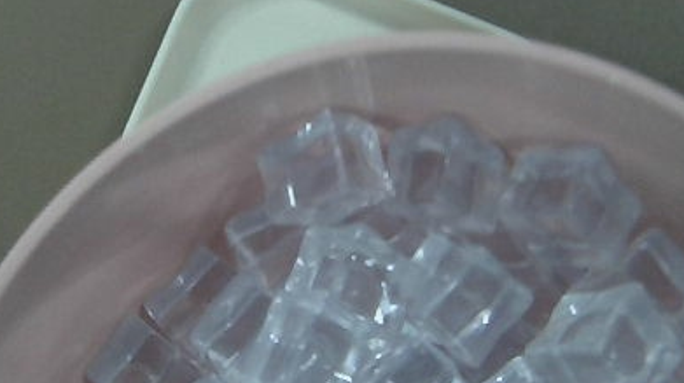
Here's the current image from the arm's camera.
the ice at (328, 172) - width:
1.2 in
